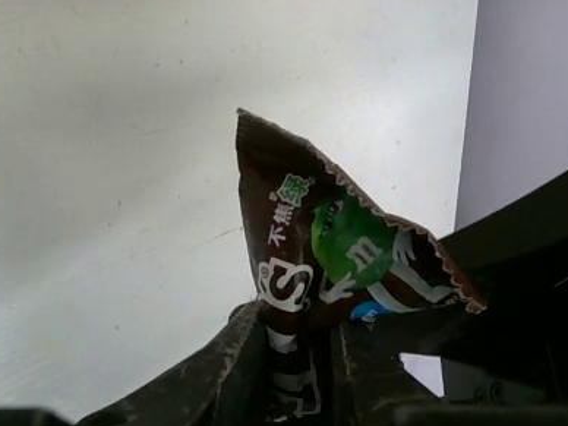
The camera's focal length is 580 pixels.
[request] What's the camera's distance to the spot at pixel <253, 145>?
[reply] Approx. 115 millimeters
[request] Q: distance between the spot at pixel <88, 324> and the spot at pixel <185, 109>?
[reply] Approx. 107 millimeters
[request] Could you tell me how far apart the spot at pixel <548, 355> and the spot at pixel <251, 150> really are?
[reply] Approx. 104 millimeters
